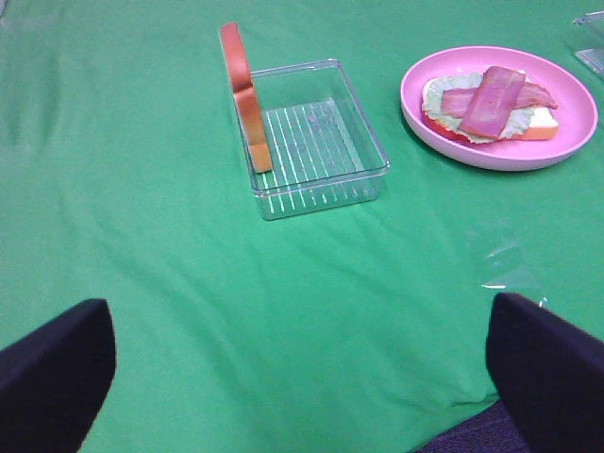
Which sits further from the lens, point 427,74 or point 110,438?
[A] point 427,74
[B] point 110,438
A
Along the viewing direction, how far away is point 21,249?
[A] 44.8cm
[B] 74.4cm
A
Estimate the distance from the camera to point 438,254.
[A] 20.0cm
[B] 42.9cm
[C] 91.8cm
[D] 196.8cm
B
Find the distance between point 393,402 and the camera.
[A] 22.7cm
[B] 14.8cm
[C] 9.7cm
[D] 34.6cm
D
Is point 434,270 out past 60cm from the camera?
[A] Yes
[B] No
B
Camera distance of point 190,354?
[A] 146.5cm
[B] 289.6cm
[C] 74.1cm
[D] 37.5cm
D
